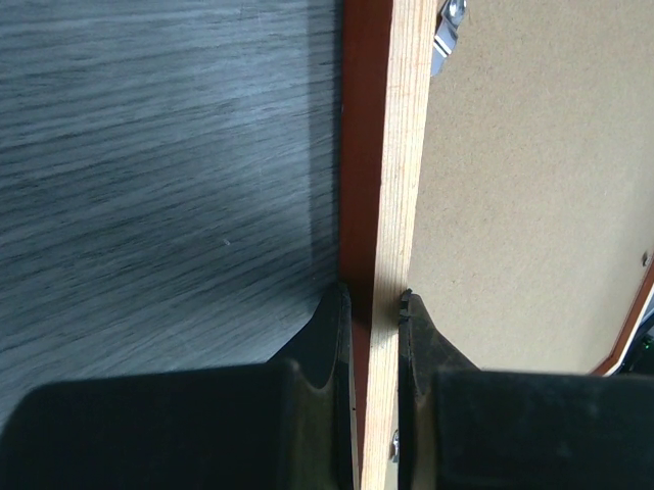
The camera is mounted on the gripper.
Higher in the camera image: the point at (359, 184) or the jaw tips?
the point at (359, 184)
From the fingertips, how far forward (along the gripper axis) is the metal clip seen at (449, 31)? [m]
0.045
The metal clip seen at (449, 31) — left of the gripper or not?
nope
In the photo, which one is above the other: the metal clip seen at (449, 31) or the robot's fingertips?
the metal clip seen at (449, 31)
